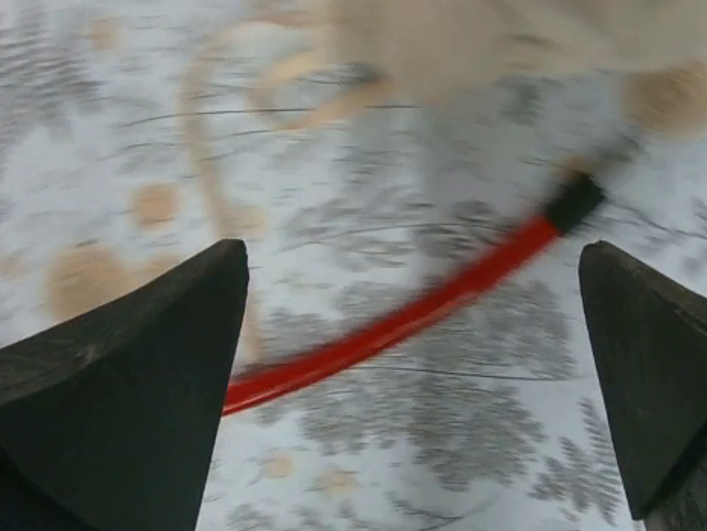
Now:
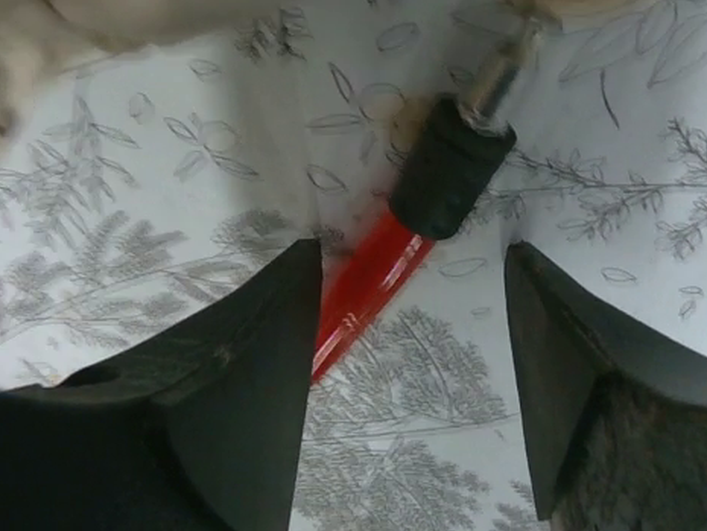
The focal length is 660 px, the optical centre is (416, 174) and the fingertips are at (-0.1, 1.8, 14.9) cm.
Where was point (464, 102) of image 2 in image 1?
[593, 175]
